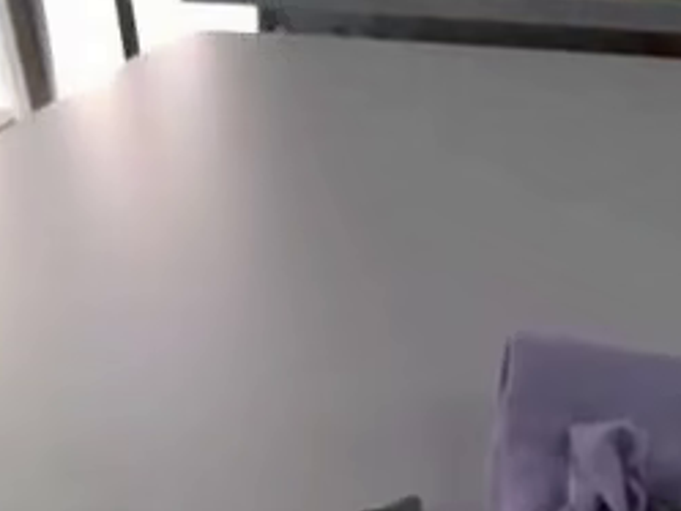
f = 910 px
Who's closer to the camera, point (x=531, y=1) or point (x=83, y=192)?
Point (x=83, y=192) is closer.
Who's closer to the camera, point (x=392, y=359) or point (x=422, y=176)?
Point (x=392, y=359) is closer.
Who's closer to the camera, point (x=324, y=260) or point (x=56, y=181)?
Point (x=324, y=260) is closer.
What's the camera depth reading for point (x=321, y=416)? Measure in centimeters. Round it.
Roughly 28 centimetres from the viewpoint.
